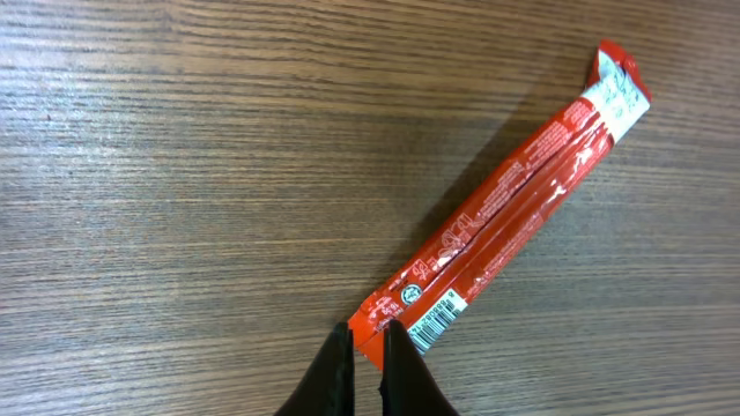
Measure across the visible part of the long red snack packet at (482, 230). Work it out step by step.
Actual span ≈ 15.4 cm
Endpoints: (368, 356), (635, 64)
Span in the image = √((635 − 368)² + (356 − 64)²) = 396 px
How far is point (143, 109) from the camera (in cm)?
11.7
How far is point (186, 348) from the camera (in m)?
0.129
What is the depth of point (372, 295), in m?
0.138
